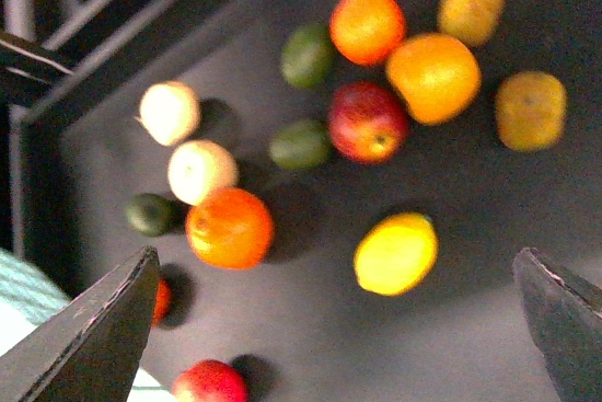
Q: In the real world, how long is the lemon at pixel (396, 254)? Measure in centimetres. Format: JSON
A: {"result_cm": 8.9}
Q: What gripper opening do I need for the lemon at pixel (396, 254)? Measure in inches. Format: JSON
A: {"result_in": 2.5}
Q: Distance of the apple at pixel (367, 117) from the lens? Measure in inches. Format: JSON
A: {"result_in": 16.7}
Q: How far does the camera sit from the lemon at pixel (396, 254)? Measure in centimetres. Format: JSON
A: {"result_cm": 39.1}
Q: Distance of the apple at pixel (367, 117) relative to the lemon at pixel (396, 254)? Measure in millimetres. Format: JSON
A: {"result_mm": 133}
